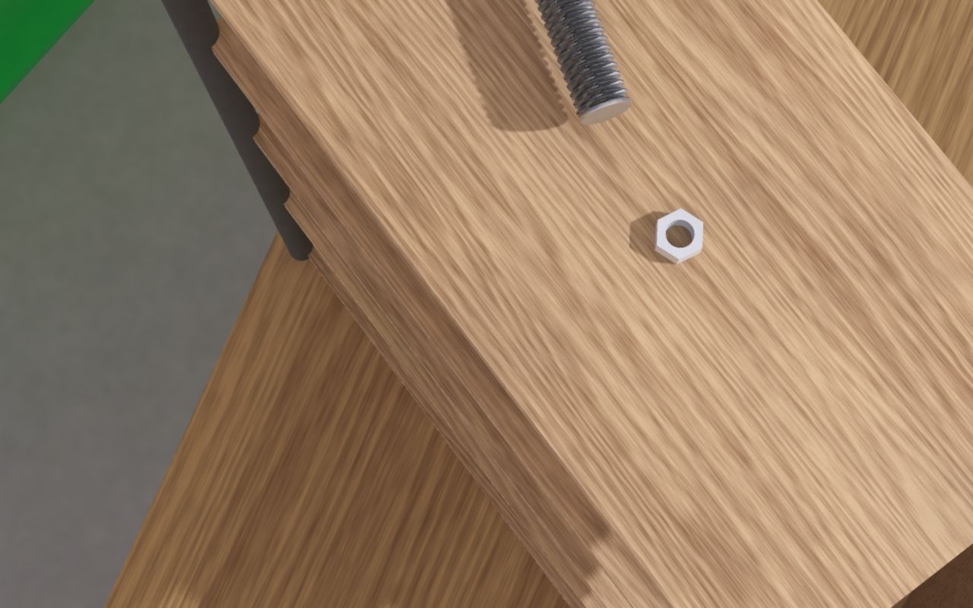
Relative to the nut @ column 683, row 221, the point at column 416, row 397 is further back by 0.567 m.
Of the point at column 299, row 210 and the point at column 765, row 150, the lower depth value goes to the point at column 765, row 150.
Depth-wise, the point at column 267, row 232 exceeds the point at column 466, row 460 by 0.875 m.
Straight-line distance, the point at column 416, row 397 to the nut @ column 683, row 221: 0.586 m.
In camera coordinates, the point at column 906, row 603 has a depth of 1.183 m.
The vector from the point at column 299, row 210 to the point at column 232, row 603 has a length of 0.280 m.
